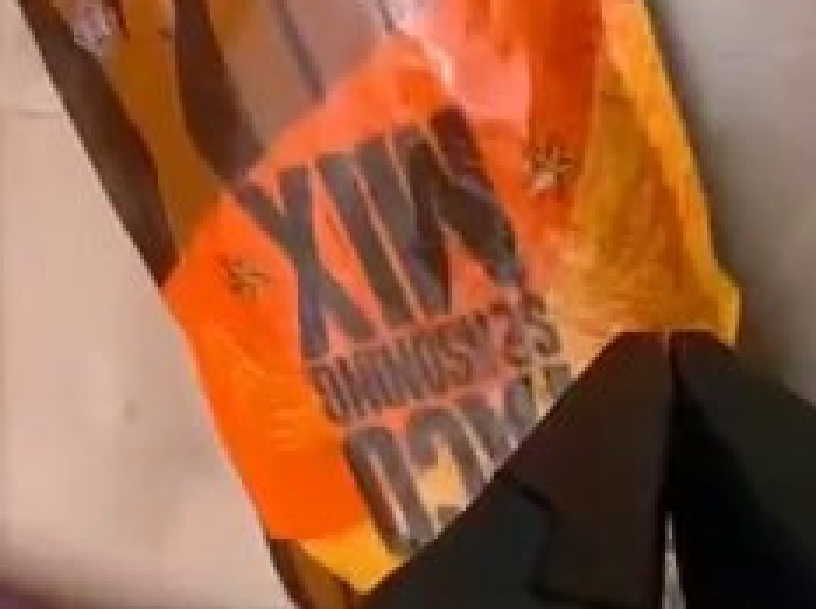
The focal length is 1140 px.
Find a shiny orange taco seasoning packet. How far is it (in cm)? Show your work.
Location: (351, 50)
Edges: (162, 293), (658, 64)
Apparent size = √((658 - 162)² + (293 - 64)²) = 546 px
Physical size ≈ 6.8 cm
Distance from the camera = focal length × physical size / apparent size = 1140 × 6.8 / 546 = 14.2 cm
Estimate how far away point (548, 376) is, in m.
0.132
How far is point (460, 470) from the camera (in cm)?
13.7
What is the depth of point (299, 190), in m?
0.134
